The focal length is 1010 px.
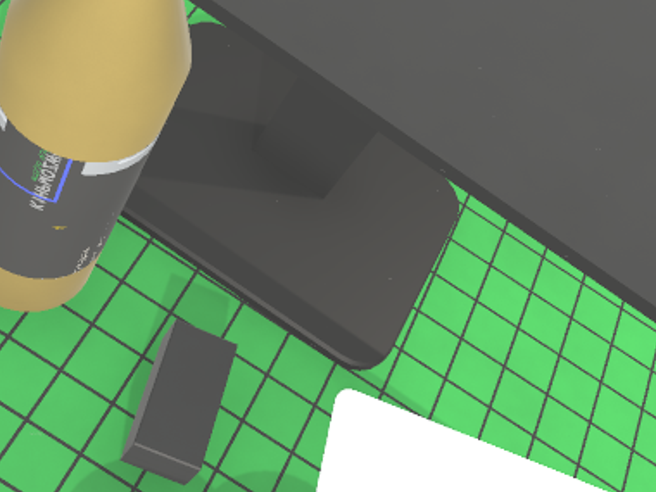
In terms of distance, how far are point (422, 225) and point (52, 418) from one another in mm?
272

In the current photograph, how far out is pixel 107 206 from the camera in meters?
0.454

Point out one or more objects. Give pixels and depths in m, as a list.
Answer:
- bottle (87,76): 0.371 m
- monitor (479,49): 0.495 m
- block (180,403): 0.509 m

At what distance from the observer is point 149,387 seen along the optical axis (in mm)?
519

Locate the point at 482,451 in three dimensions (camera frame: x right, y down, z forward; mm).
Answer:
(91, 121, 607)

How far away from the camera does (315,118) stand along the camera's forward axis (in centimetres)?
58.8

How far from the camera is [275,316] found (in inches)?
22.99

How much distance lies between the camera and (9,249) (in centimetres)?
47.4

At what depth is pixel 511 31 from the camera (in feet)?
1.579

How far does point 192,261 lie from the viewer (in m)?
0.580

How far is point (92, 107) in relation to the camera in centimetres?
37.9

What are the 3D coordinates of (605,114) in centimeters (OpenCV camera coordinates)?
(13.2, -6.3, 49.3)
